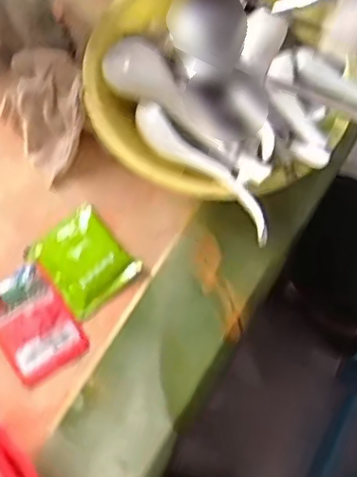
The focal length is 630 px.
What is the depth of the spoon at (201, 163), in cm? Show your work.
Edges: (135, 111), (267, 229)
True span across the view ≈ 15.4 cm
Span in the image = √((267 − 135)² + (229 − 111)²) = 177 px
Distance = focal length × true span ÷ span in the image = 630 × 15.4 ÷ 177 = 54.8 cm
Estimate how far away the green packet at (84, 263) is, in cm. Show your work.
Edges: (54, 226), (114, 297)
True span across the view ≈ 8.7 cm
Span in the image = √((114 − 54)² + (297 − 226)²) = 93 px
Distance = focal length × true span ÷ span in the image = 630 × 8.7 ÷ 93 = 58.9 cm
